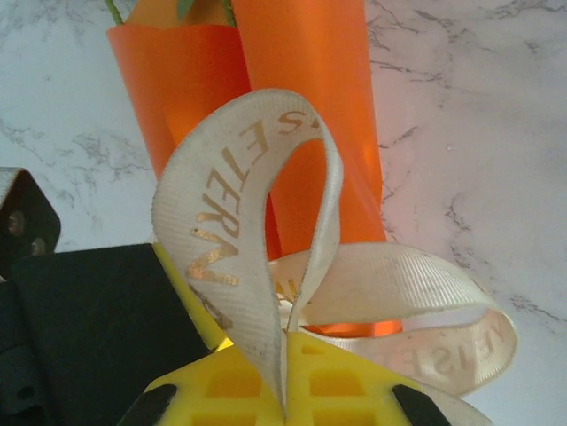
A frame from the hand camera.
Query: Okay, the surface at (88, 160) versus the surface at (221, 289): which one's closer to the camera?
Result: the surface at (221, 289)
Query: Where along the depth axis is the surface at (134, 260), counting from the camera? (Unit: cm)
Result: about 9.5 centimeters
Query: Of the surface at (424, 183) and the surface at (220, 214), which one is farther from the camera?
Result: the surface at (424, 183)
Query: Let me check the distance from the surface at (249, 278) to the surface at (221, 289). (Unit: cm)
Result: about 0.6 centimeters
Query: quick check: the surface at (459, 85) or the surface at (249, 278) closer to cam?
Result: the surface at (249, 278)
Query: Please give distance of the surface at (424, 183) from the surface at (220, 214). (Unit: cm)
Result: about 14.1 centimeters
